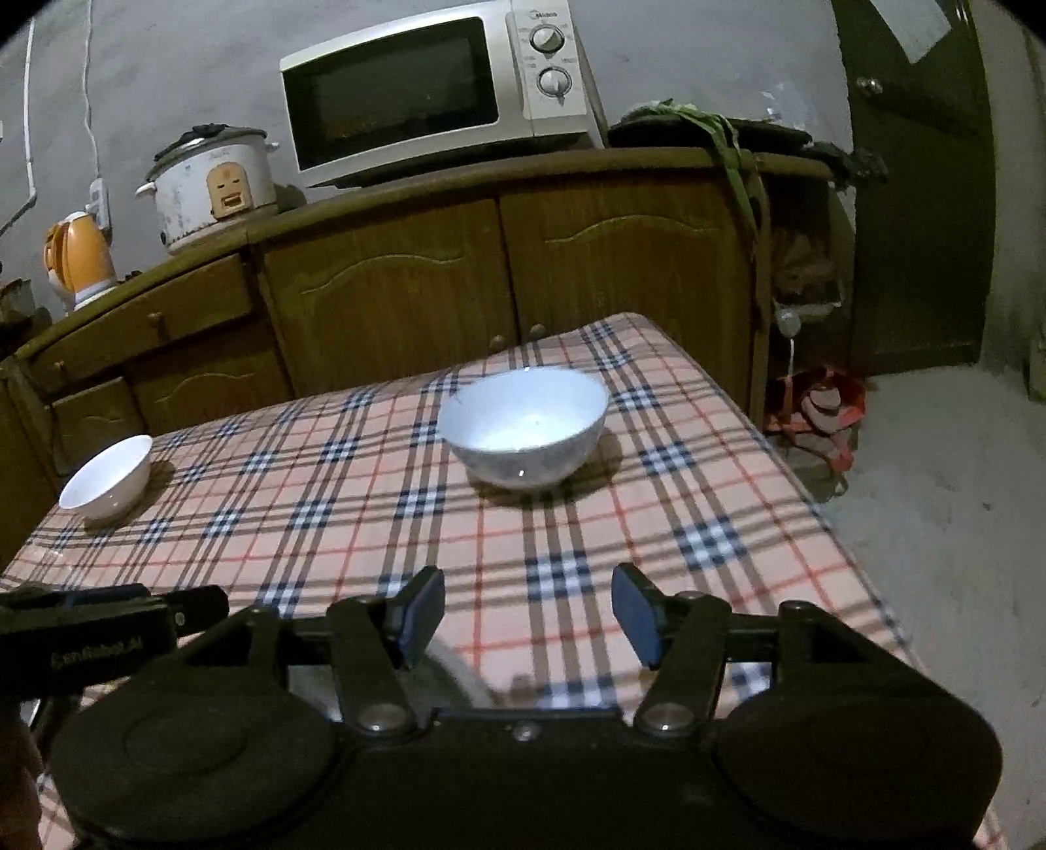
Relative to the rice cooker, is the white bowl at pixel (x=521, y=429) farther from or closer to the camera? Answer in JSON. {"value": "closer"}
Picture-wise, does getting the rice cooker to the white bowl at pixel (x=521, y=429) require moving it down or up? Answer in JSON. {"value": "down"}
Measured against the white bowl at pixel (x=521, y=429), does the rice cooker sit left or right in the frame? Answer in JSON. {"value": "left"}
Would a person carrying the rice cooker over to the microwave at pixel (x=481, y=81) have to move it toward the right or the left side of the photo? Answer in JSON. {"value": "right"}
